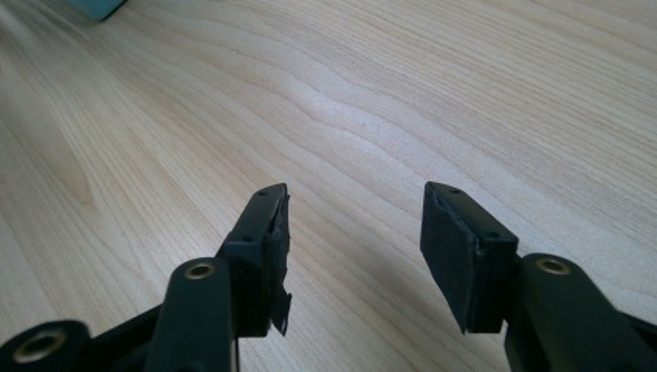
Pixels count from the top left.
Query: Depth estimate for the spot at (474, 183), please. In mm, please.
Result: 139 mm
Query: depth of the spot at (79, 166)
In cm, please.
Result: 18.1 cm
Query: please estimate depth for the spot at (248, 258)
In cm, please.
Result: 6.9 cm
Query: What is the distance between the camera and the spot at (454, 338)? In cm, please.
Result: 11.8 cm
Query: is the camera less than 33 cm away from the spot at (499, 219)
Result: Yes
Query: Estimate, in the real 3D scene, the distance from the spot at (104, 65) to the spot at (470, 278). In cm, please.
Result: 24.0 cm
